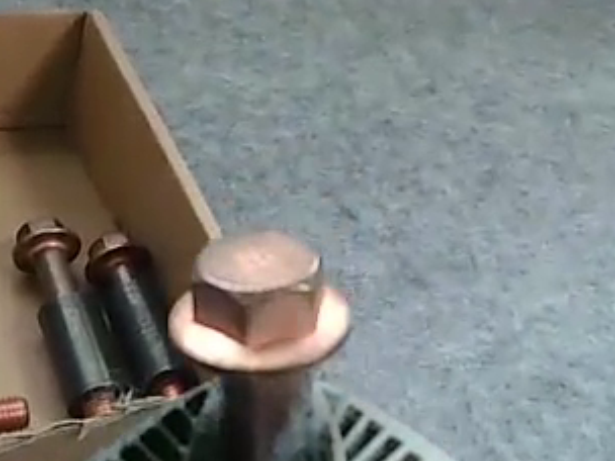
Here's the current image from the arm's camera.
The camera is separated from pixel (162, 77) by 38.6 centimetres.
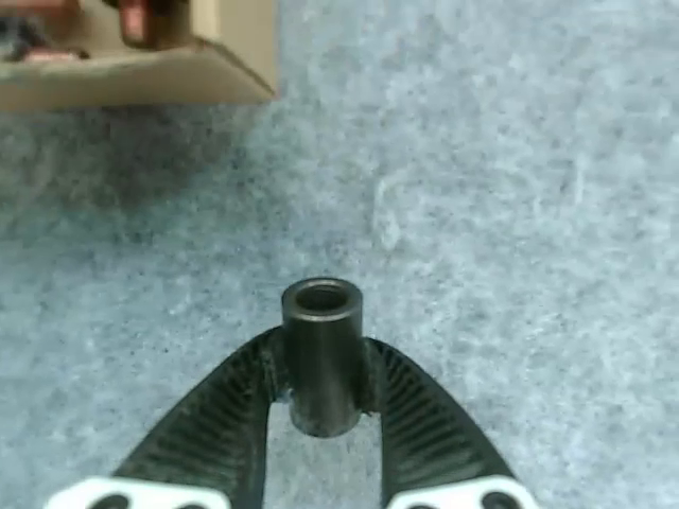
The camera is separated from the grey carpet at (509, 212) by 13.7 centimetres.
